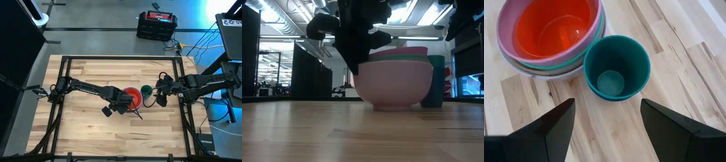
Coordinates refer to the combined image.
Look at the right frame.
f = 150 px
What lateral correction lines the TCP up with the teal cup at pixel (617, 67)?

Right 0.030 m.

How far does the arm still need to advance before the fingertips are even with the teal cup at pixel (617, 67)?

0.169 m.

